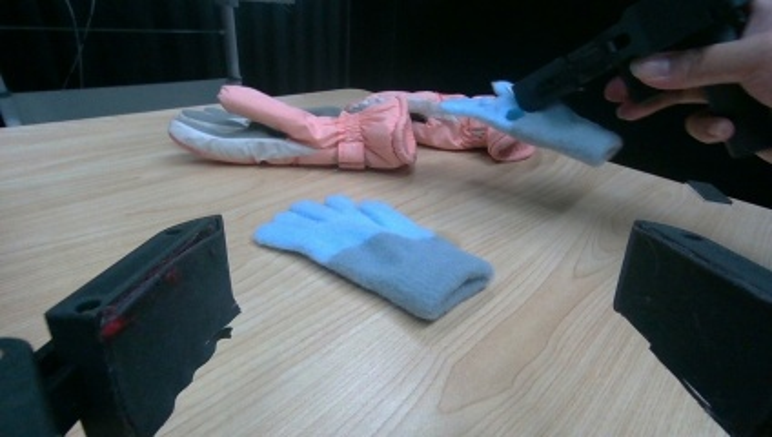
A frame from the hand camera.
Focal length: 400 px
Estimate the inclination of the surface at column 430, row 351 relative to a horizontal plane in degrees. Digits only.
0
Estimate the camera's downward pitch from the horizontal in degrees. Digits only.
29
